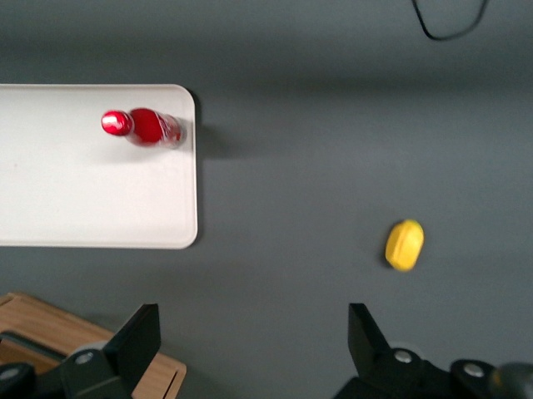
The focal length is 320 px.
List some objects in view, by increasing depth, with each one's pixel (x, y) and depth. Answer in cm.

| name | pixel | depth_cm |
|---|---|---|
| red bottle | [142, 126] | 38.6 |
| yellow oval object | [405, 243] | 50.4 |
| brown wooden box | [44, 323] | 52.1 |
| white tray | [64, 181] | 53.9 |

